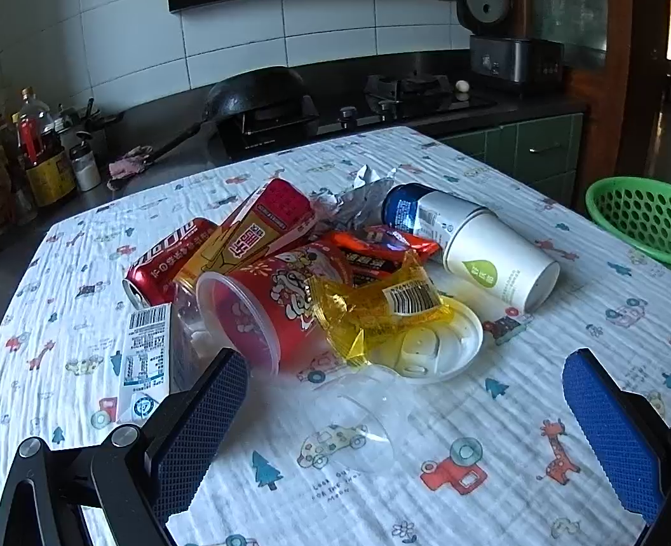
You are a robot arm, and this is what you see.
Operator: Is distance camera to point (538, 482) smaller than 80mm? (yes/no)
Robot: no
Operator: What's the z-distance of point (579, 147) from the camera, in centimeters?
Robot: 113.3cm
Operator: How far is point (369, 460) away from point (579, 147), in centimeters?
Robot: 134.6cm
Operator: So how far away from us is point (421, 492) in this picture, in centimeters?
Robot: 20.7cm
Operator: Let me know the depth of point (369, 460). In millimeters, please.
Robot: 231mm
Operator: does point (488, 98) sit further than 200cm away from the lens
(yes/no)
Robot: no
